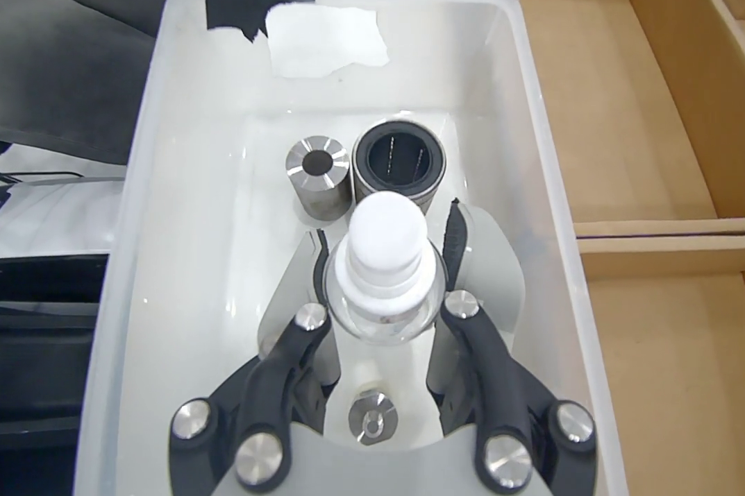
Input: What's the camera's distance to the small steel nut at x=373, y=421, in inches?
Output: 6.3
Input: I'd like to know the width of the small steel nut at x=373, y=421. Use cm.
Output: 2.4
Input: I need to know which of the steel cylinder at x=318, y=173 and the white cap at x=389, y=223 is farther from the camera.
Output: steel cylinder
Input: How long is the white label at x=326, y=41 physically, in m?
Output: 0.072
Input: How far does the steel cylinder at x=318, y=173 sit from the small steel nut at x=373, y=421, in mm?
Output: 138
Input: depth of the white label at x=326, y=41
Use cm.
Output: 21.1
